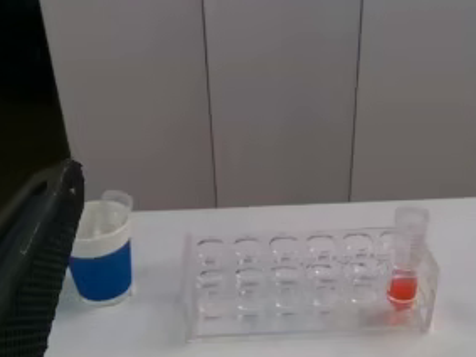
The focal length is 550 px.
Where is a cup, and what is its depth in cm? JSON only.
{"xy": [101, 260], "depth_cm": 54.0}
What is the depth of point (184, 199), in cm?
156.7
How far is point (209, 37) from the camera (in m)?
1.38
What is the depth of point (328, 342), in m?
0.52
